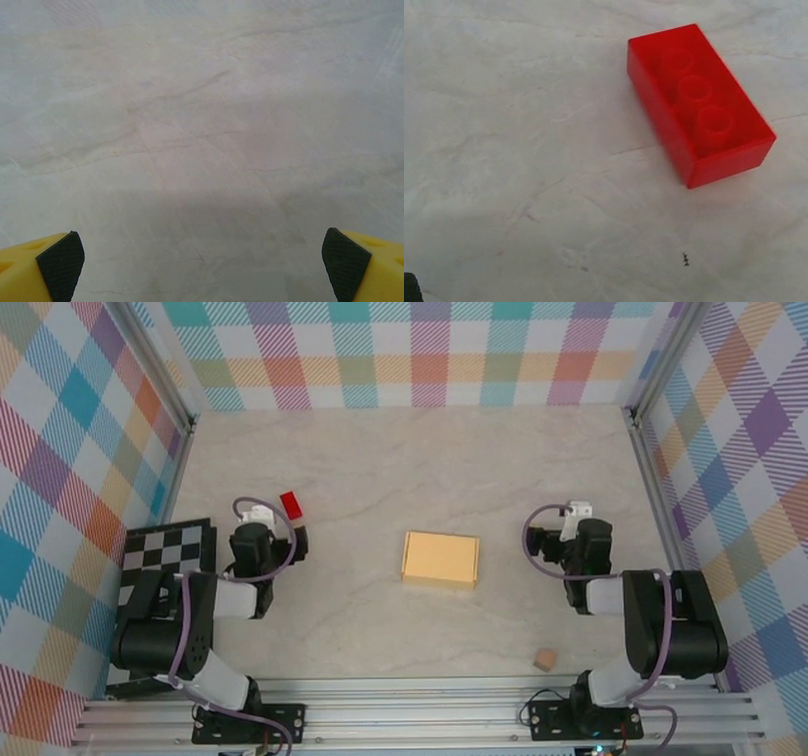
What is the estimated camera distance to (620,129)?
0.560 feet

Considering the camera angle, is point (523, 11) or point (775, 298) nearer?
point (775, 298)

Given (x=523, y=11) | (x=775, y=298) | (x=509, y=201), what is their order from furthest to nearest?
(x=523, y=11) > (x=509, y=201) > (x=775, y=298)

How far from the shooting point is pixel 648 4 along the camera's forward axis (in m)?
0.215

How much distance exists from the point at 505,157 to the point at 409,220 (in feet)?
0.135

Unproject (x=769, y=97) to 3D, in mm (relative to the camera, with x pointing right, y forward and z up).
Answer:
(73, 179, 24)

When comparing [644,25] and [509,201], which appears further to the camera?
[644,25]

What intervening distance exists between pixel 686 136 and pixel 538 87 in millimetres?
75

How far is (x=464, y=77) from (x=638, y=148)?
88 millimetres

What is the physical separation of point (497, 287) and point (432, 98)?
9.1cm

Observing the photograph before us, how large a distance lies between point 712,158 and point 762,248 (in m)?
0.038

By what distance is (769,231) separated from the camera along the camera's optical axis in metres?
0.145

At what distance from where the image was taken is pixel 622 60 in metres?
0.192

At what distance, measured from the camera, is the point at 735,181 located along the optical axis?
6.16 inches

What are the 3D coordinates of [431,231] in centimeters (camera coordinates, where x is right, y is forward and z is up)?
(-6.2, 14.8, -2.9)

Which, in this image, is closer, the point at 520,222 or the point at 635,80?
the point at 520,222

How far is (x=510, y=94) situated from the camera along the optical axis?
0.182 m

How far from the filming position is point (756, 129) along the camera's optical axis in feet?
0.460

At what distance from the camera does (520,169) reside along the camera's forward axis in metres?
0.161

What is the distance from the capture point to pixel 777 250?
141mm

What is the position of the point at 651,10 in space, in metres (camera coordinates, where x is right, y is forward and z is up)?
(0.024, 0.212, 0.074)

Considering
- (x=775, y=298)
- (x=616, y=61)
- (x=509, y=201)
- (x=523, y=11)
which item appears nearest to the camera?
(x=775, y=298)

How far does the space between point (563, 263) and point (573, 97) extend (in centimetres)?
7.4
